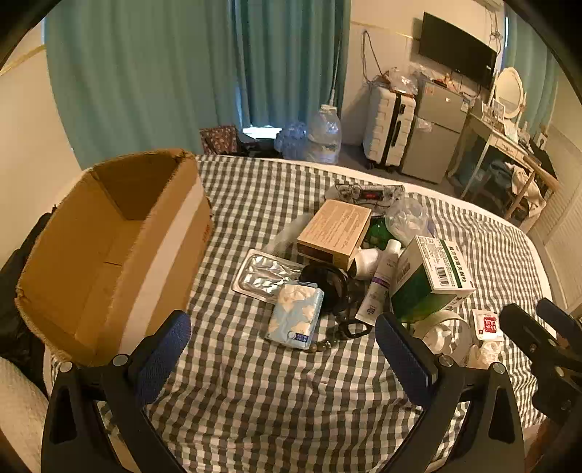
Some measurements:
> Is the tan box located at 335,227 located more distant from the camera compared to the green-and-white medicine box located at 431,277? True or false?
true
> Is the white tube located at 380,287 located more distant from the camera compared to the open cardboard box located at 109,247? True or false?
false
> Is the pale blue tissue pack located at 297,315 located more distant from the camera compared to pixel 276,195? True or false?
false
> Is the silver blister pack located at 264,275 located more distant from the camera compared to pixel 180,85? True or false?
false
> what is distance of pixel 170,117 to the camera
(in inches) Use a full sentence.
The camera sees pixel 170,117 at a depth of 30.3 inches.
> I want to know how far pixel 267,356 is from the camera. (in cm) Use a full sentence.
Pixel 267,356 appears at a camera distance of 23.2 centimeters.
